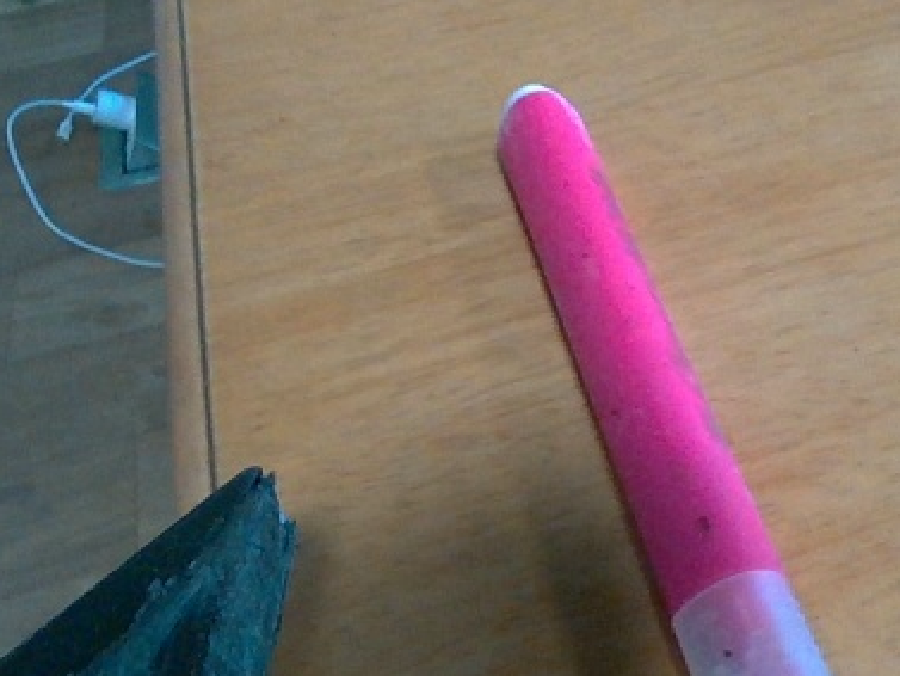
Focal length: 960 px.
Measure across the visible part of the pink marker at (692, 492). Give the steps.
True size ≈ 1.5 cm
Edge pixels: (633, 519), (737, 472)
Size in the image = √((737 - 633)² + (519 - 472)²) = 114 px
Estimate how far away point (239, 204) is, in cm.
17.4
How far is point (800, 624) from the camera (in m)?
0.109
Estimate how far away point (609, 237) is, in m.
0.145
